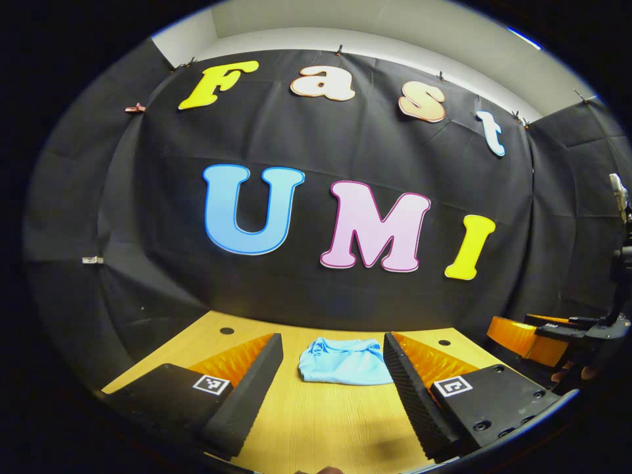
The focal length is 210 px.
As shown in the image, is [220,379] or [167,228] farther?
[167,228]

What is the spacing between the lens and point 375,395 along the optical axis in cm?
36.6

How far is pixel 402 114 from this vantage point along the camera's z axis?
24.33 inches

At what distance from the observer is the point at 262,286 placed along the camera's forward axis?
69.6 centimetres

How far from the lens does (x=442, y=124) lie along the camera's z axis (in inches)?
24.33

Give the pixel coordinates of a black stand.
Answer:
(625, 263)

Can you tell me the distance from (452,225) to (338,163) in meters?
0.479

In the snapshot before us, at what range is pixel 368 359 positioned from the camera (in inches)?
21.12

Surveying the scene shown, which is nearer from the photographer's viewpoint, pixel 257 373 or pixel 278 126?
pixel 257 373

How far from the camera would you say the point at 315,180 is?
0.638m

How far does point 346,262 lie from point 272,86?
77.6cm

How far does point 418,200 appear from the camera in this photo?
65.2cm

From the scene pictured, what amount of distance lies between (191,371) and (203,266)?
2.219ft

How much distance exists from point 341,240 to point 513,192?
86.4cm

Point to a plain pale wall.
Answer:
[376,47]

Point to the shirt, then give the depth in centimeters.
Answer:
[344,361], 52.5 centimeters

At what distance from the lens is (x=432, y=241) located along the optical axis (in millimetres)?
672

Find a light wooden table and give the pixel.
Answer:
(323, 421)

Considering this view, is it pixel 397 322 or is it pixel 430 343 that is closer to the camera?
pixel 430 343

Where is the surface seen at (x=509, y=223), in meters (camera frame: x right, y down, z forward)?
(0.859, -0.077, 0.659)

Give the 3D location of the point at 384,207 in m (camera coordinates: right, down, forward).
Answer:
(0.218, -0.110, 0.654)
